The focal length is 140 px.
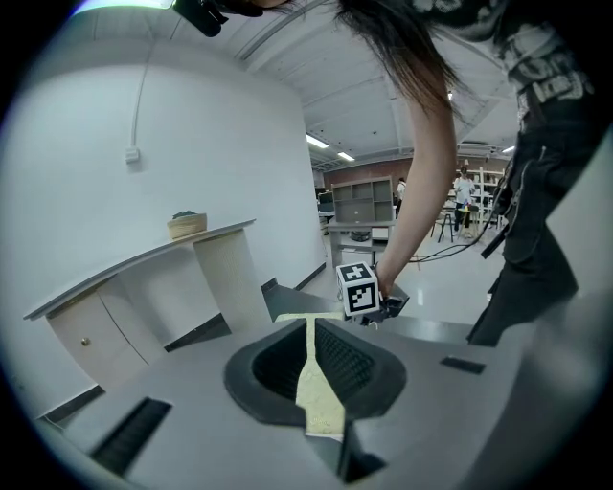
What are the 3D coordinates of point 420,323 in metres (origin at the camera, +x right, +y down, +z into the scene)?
(0.728, 0.498, 0.721)

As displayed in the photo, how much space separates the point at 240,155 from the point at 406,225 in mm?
1407

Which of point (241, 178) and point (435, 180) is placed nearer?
point (435, 180)

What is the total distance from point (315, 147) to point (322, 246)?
3477mm

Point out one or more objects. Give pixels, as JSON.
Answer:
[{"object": "curved counter", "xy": [145, 254]}]

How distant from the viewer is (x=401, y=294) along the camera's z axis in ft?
0.915

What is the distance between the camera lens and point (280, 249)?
5.158ft

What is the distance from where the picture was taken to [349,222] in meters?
2.156

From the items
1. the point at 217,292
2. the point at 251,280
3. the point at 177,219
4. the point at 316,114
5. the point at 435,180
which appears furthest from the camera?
the point at 316,114

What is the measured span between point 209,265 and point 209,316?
0.651 metres

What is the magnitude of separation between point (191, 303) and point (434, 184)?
53.44 inches

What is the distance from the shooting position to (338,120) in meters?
2.477

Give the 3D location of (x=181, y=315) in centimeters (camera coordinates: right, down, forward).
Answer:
(-91.0, 49.9, 78.9)

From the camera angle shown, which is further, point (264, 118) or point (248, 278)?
point (264, 118)

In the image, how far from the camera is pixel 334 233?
2.246m

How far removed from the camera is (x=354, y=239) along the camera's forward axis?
3481 millimetres

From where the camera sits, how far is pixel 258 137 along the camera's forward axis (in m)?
1.204

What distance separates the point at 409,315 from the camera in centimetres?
111.6
